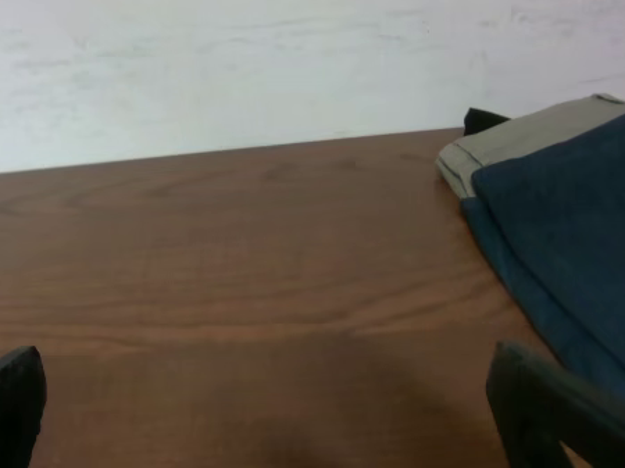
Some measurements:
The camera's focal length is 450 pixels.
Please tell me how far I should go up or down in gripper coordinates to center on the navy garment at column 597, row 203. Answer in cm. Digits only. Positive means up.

-7

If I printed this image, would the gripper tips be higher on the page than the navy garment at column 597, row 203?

no

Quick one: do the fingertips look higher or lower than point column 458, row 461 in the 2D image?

higher

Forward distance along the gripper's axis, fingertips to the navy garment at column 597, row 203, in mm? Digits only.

258

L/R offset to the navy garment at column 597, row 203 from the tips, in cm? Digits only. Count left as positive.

-26

